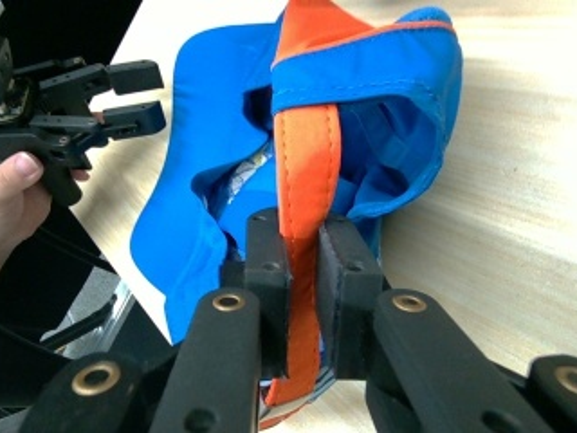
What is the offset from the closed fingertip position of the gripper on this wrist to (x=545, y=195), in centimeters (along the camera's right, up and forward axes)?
(9.1, 1.4, 3.4)

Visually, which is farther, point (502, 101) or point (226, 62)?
point (226, 62)

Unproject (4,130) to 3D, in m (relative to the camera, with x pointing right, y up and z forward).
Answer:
(-0.188, 0.057, 0.244)

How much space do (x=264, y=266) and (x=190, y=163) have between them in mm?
199

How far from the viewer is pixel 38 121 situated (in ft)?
0.841

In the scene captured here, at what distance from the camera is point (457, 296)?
0.503 ft

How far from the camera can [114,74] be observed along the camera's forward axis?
0.294 meters

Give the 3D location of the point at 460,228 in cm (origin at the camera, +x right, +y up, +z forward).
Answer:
(6.8, -0.5, 16.0)

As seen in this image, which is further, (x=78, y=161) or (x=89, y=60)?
(x=89, y=60)

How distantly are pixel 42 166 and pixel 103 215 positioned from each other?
97 mm

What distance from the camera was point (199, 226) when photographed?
0.234 meters

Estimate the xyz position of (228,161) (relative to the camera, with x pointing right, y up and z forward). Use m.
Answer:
(-0.037, 0.033, 0.237)

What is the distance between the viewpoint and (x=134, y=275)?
0.951 feet

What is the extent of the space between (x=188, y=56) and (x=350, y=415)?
0.238 metres

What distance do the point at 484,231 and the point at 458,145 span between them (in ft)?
0.130

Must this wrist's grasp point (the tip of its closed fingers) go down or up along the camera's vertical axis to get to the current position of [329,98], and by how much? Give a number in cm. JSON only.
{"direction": "up", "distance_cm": 3.3}

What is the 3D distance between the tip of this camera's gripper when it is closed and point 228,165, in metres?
0.134

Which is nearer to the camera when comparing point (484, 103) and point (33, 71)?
point (484, 103)

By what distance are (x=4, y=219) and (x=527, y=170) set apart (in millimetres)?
338

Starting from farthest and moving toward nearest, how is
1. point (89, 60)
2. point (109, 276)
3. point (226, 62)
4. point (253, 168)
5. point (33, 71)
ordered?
point (109, 276) → point (89, 60) → point (33, 71) → point (226, 62) → point (253, 168)

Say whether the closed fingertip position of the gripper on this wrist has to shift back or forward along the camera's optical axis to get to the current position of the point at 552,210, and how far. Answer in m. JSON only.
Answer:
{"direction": "forward", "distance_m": 0.031}

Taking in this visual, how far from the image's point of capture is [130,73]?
0.971 feet

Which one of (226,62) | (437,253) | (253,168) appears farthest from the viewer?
(226,62)

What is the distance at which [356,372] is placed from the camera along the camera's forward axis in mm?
82

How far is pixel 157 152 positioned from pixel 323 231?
0.871 feet

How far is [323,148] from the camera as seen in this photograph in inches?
3.57

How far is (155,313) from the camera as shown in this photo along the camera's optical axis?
10.22 inches
